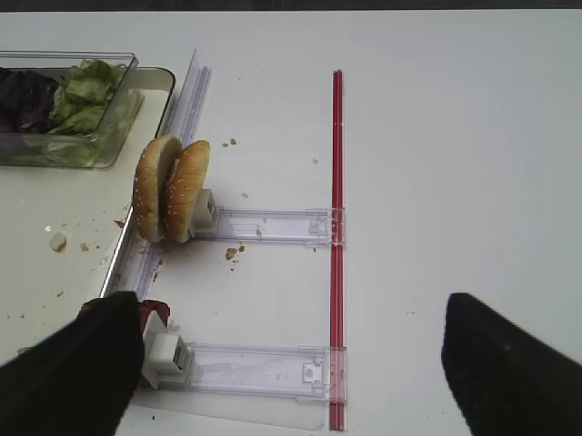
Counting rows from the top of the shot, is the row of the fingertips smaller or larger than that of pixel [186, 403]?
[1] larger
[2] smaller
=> 2
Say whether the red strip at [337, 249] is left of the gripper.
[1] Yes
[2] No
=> 2
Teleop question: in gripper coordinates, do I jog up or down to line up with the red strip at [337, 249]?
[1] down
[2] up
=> 1
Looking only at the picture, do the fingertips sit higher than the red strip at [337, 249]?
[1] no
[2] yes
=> 1
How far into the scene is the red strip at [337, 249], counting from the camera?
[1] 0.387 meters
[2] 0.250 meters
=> 1
